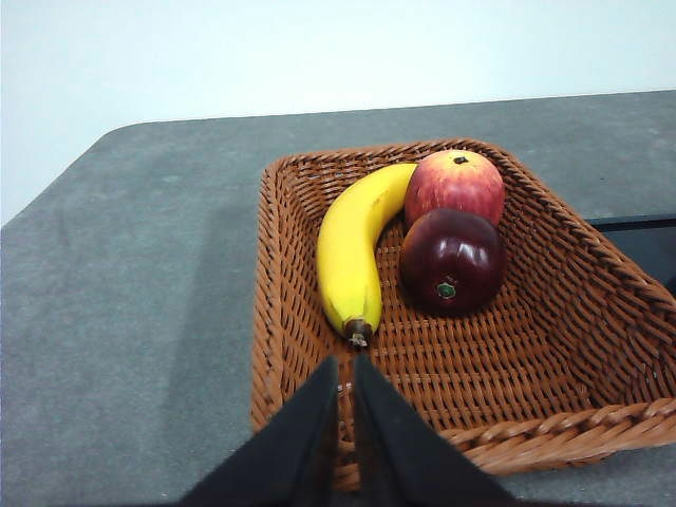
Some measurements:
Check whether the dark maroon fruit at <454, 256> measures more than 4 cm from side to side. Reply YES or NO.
YES
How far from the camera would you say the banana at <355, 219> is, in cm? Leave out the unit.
32.3
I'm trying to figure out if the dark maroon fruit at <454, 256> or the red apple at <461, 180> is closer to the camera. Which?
dark maroon fruit
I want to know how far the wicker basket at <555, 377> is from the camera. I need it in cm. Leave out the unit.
25.3
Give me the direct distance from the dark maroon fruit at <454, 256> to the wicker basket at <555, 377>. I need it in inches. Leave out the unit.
3.2
